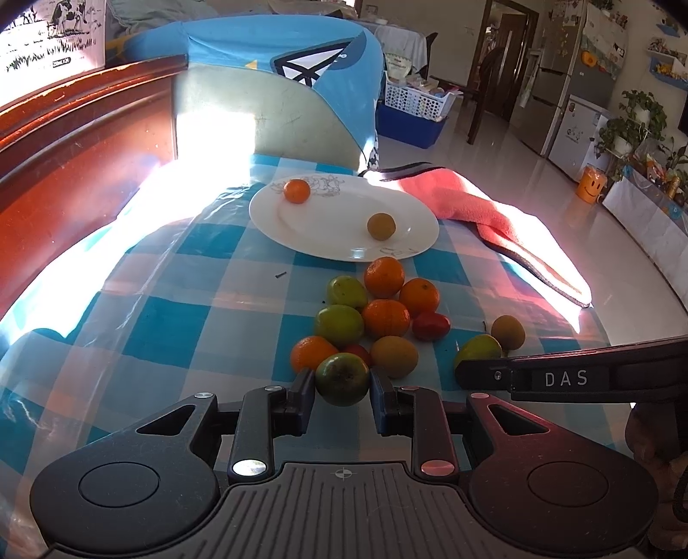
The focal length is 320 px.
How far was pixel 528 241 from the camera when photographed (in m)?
0.33

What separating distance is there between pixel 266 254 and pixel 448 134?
2.33m

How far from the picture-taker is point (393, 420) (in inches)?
3.83

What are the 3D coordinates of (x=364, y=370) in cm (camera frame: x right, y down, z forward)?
(0.9, 3.3, 14.4)

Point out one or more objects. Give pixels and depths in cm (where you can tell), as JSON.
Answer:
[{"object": "pink cloth", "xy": [469, 211], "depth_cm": 36.0}, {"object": "white plate", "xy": [327, 232], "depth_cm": 31.9}, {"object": "brownish fruit", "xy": [381, 226], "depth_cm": 30.3}, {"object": "dark wooden headboard", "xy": [65, 164]}, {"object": "blue cover", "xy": [244, 41], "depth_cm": 33.2}, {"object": "checked tablecloth", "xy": [181, 310], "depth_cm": 22.2}]

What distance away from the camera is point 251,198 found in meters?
0.36

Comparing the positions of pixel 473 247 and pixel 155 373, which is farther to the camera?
pixel 473 247

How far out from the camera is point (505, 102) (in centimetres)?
343.3

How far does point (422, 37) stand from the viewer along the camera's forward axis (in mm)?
1787

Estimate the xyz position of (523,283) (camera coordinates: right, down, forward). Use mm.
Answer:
(197, -16, 315)

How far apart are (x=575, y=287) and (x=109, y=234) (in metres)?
0.53

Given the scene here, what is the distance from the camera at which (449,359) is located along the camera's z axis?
0.736 ft

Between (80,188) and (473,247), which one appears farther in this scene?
(473,247)

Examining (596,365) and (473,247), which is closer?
(596,365)

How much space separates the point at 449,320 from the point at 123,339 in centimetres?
25.5

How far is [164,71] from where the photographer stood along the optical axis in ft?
0.98

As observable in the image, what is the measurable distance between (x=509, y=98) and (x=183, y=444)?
4.90 meters

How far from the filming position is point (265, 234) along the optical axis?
304 mm
